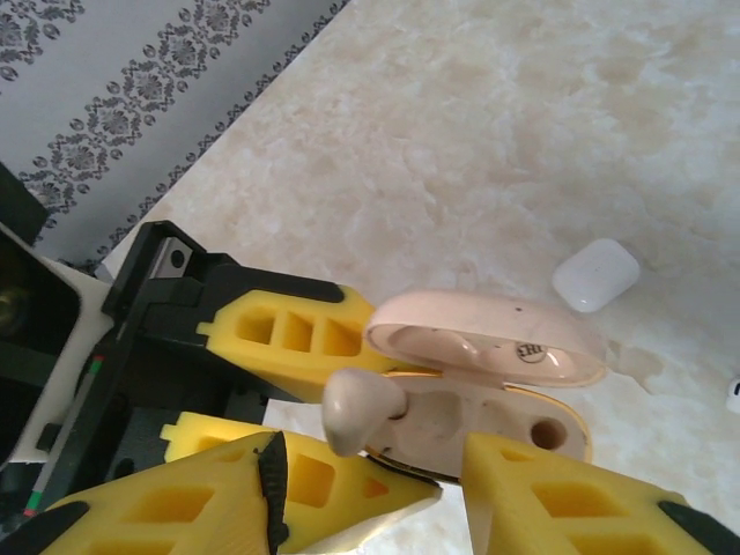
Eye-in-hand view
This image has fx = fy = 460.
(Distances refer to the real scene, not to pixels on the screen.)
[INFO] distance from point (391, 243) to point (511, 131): 0.160 m
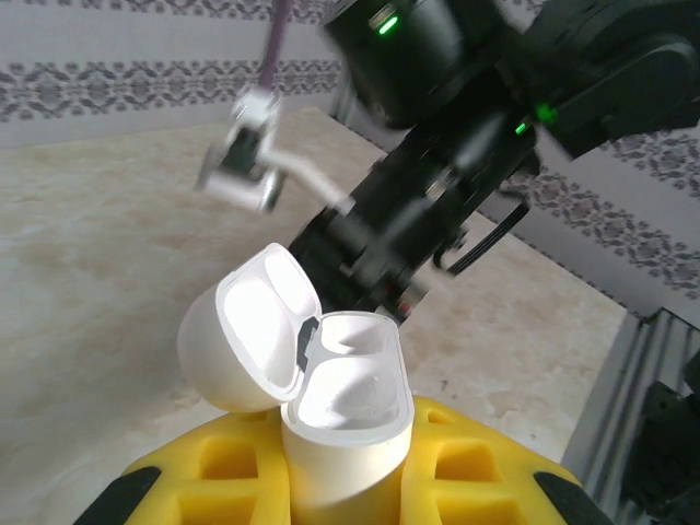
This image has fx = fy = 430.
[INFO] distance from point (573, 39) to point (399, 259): 0.123 m
